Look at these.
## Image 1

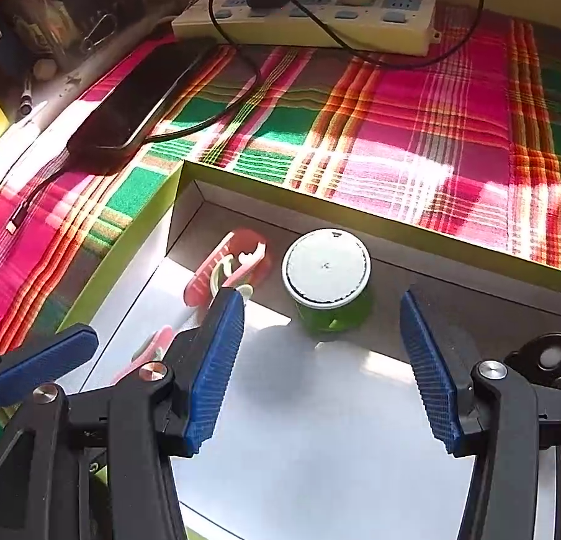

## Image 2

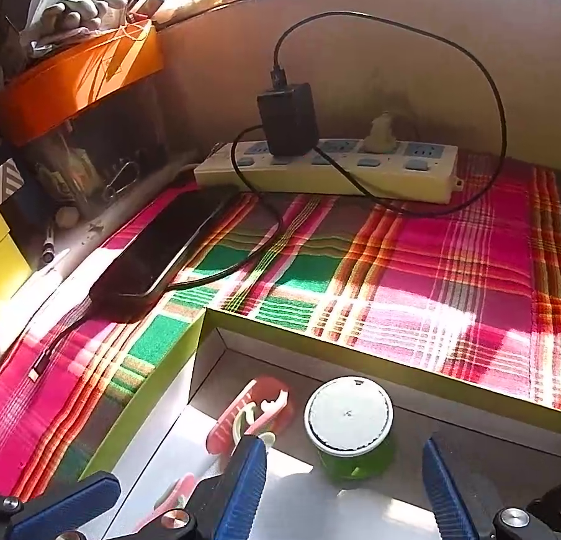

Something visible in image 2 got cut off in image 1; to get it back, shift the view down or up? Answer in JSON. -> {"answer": "up"}
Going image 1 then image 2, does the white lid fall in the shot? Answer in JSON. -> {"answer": "yes"}
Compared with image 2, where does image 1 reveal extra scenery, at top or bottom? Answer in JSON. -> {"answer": "bottom"}
